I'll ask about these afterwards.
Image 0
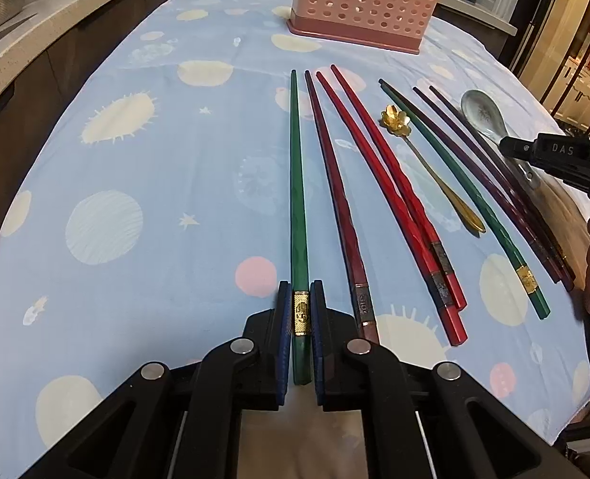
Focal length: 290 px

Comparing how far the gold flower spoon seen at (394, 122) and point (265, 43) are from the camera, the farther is point (265, 43).
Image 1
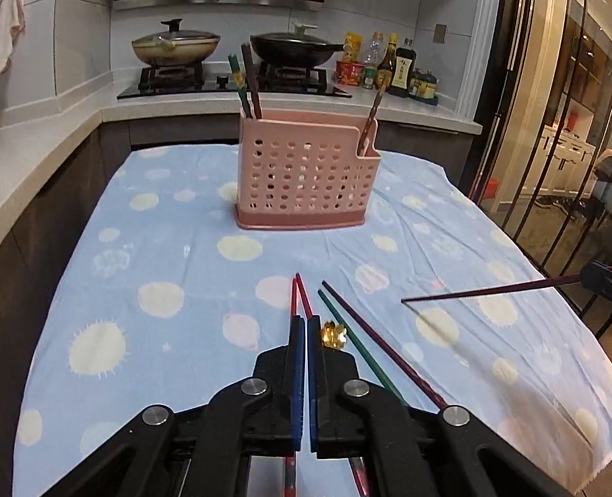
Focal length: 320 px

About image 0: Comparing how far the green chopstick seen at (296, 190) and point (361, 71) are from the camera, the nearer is the green chopstick seen at (296, 190).
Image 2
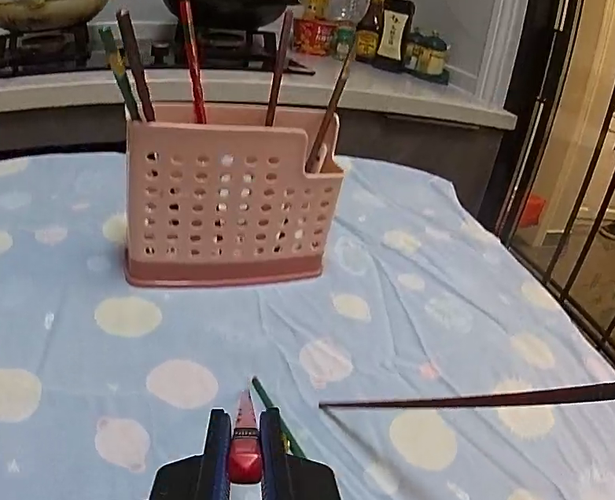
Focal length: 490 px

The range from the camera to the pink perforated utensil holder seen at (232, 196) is 0.380 metres.
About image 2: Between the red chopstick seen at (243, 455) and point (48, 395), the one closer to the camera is the red chopstick seen at (243, 455).
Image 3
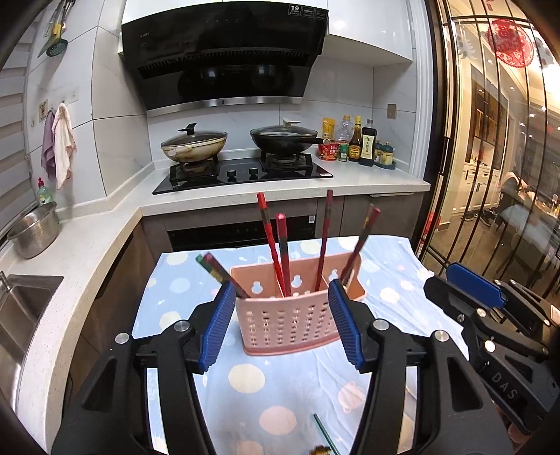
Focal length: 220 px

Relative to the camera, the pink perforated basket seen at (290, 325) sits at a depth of 0.266 metres.
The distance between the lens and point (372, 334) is 0.073 metres.
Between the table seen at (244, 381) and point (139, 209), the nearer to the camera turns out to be the table seen at (244, 381).
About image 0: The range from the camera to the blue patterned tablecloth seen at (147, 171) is 0.153 metres.
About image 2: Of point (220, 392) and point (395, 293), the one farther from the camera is point (395, 293).
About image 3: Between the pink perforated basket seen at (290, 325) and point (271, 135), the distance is 0.798 metres.
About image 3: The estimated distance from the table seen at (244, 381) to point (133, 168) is 1.030 metres.
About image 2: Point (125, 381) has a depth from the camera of 0.303 metres.
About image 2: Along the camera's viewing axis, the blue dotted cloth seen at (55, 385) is 0.285 metres out.
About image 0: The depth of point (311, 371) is 0.112 metres.
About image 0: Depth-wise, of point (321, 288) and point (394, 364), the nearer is point (394, 364).
